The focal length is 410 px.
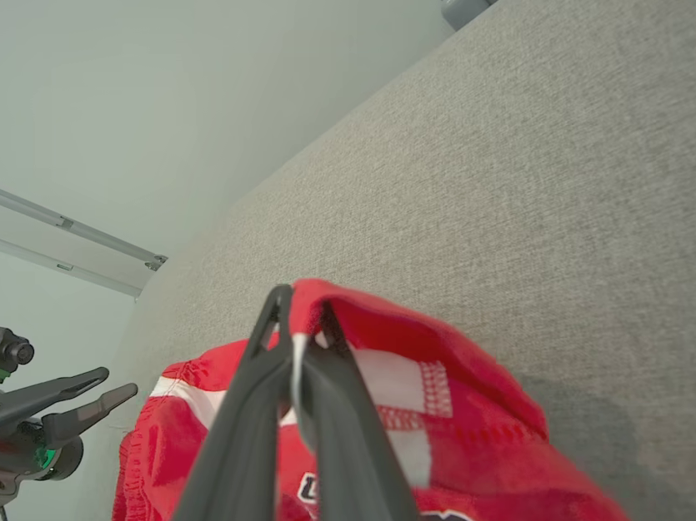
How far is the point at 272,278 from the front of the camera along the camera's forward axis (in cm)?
29.7

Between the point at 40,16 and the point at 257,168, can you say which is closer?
the point at 40,16

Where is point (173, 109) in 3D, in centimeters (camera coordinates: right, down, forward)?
(-29.6, -25.9, 66.0)

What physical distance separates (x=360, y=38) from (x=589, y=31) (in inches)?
17.07

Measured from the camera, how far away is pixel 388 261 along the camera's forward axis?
8.56 inches

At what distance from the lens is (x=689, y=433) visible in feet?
0.375

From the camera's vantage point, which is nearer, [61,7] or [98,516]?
[98,516]

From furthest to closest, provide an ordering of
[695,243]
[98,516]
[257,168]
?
1. [257,168]
2. [98,516]
3. [695,243]

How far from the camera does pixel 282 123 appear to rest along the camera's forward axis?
68.4cm

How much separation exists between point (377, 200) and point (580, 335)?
0.132 meters

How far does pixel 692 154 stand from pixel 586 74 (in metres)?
0.060

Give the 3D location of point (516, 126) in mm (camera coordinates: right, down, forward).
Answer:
(74, -60, 195)

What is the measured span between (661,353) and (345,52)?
0.561 meters

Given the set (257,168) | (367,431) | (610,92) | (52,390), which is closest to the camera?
(367,431)

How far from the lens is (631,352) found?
130 millimetres

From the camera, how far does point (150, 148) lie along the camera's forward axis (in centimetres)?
73.8

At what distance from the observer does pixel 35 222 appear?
888mm

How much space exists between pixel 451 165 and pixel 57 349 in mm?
966

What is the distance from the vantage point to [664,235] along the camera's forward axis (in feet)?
0.448

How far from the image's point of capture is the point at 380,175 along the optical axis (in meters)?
0.255

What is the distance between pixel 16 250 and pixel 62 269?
0.360 feet

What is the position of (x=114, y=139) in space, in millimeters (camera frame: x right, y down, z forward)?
(-442, -232, 717)

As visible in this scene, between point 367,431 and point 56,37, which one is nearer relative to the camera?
point 367,431
